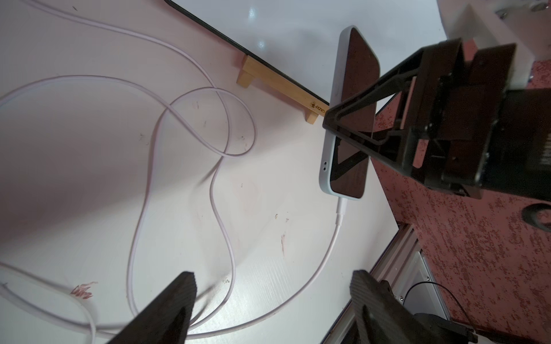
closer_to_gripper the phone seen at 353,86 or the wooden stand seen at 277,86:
The phone.
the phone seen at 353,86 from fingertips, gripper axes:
Right: 7.7 cm, up: 7.2 cm and forward: 13.8 cm.
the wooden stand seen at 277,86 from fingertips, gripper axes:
Right: 0.7 cm, up: 6.0 cm and forward: 27.6 cm.
